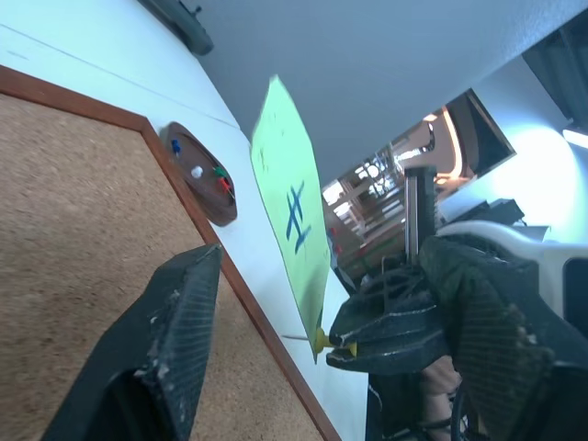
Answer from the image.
Query: How far is it from point (353, 142) over to point (15, 369) in centimeters? No need to be exact. Don't use digits.
Result: Eighty-two centimetres
Query: Would you say point (15, 369) or point (109, 77) is farther from the camera?
Result: Point (109, 77)
Query: What is the depth value of point (114, 206) in centimeters? No need to be exact. Don't use digits.
Result: Nineteen centimetres
Query: What's the range from the camera to point (55, 239) in centimeters? No need to be exact. Don't use digits.
Result: Fourteen centimetres
